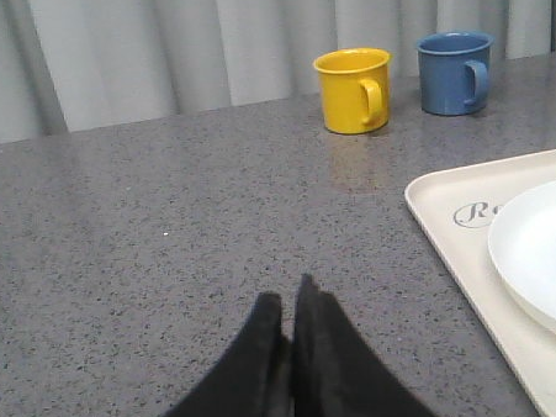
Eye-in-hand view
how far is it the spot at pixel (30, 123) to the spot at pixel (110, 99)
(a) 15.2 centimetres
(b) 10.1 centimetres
(b) 10.1 centimetres
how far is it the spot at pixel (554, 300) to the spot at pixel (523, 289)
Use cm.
1.8 centimetres
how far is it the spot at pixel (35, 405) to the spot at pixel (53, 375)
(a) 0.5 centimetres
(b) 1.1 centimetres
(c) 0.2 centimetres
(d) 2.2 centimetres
(d) 2.2 centimetres
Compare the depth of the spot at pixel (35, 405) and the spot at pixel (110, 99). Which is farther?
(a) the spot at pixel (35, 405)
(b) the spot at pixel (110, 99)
(b) the spot at pixel (110, 99)
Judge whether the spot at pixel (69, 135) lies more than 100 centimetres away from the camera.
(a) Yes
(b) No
(b) No
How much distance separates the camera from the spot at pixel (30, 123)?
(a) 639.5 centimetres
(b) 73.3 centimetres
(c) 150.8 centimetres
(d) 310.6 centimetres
(b) 73.3 centimetres
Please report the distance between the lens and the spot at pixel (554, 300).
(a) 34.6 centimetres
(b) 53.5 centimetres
(a) 34.6 centimetres
